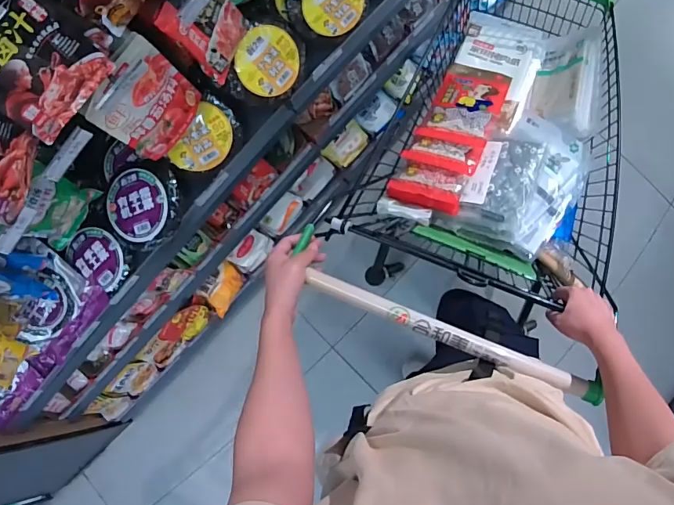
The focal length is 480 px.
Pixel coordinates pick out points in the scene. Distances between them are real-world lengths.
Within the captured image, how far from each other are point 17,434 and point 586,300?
1.477m

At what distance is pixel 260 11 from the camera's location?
987 millimetres

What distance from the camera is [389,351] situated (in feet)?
5.191

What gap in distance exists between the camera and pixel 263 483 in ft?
1.533

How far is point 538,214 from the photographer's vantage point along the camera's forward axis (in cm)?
92.0

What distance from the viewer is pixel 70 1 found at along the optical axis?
1.822 ft

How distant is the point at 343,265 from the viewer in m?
1.592

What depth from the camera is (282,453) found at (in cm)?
49.7

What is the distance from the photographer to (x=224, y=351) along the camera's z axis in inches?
62.03

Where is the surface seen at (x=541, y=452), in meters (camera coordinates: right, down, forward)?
(0.166, 0.155, 0.332)

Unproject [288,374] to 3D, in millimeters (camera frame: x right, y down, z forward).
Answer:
(-58, 153, 590)

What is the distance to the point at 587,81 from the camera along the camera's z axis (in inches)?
36.14

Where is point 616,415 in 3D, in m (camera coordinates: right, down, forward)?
(0.340, 0.194, 0.481)
